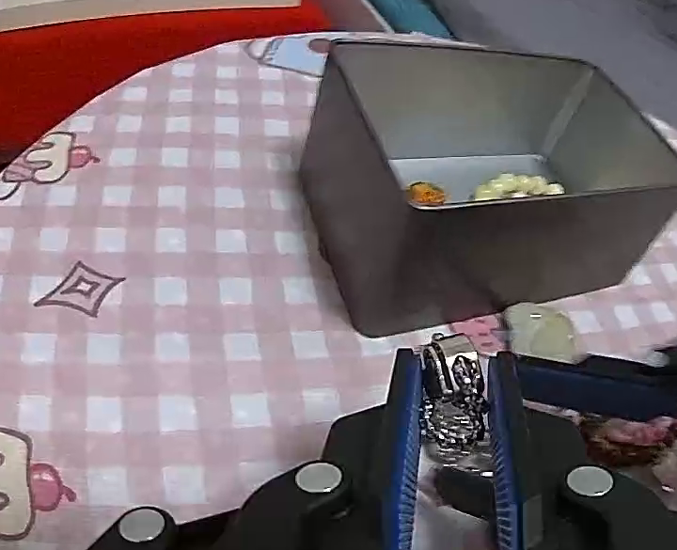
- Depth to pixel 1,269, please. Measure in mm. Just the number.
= 195
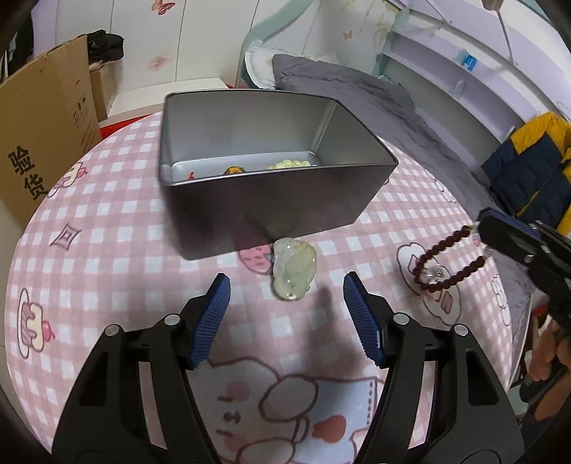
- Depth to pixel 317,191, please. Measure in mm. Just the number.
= 120
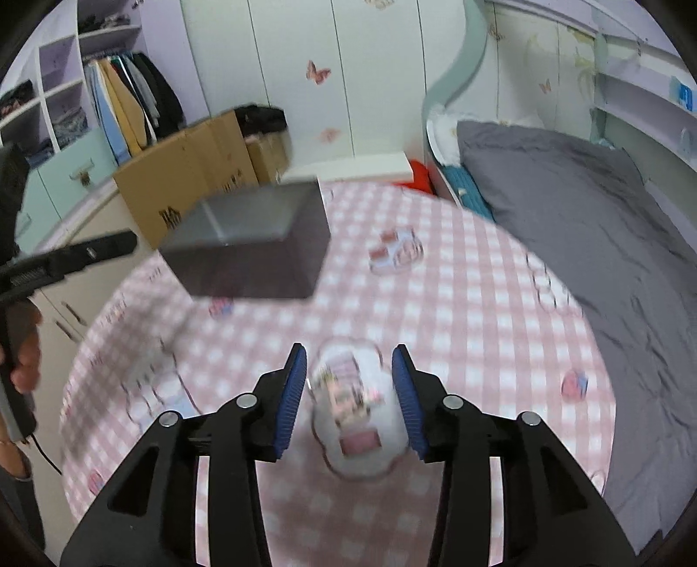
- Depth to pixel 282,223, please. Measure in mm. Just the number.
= 187
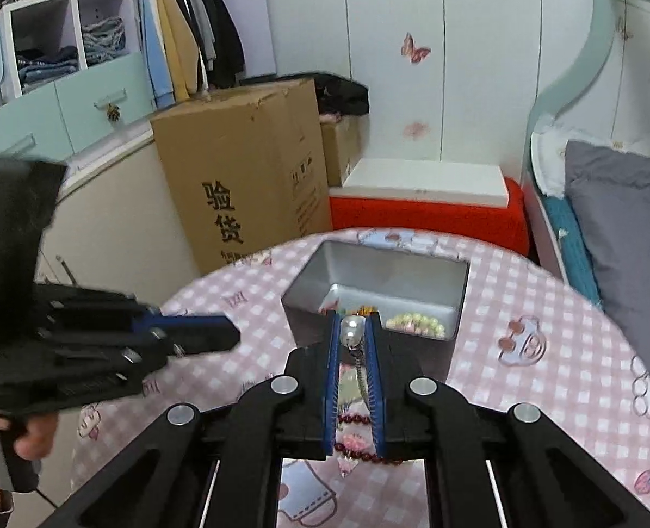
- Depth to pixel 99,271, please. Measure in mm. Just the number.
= 844
